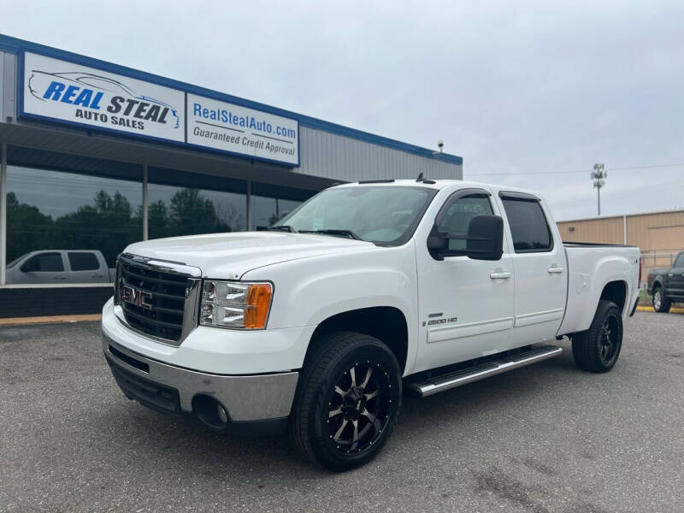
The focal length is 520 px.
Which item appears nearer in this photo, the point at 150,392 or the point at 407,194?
the point at 150,392

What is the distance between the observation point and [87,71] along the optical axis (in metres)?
8.63

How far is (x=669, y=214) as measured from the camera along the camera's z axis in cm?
3027

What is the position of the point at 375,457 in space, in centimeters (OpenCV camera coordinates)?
(22, 131, 342)

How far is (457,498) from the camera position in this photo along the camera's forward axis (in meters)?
2.93

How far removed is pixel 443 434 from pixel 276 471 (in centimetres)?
133

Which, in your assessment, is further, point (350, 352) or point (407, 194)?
point (407, 194)

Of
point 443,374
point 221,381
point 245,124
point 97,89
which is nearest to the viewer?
point 221,381

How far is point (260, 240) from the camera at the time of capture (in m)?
3.55

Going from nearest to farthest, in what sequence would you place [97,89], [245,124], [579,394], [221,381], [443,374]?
[221,381] → [443,374] → [579,394] → [97,89] → [245,124]

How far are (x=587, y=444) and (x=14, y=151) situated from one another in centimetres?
1025

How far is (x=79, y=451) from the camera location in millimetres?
3467

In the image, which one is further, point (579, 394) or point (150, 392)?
point (579, 394)

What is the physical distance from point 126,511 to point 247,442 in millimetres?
1035

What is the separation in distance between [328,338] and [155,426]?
1.63 metres

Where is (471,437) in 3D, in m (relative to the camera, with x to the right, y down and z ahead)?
(0.95, 1.32, 3.84)

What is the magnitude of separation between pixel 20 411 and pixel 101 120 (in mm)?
5866

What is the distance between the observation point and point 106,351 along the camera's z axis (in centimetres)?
361

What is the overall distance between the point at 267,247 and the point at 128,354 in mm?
1072

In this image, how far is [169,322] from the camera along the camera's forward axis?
3.04 metres

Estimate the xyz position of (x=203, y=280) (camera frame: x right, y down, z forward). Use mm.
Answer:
(-770, 135, 2906)

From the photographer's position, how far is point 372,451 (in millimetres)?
3332

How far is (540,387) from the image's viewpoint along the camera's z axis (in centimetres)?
524
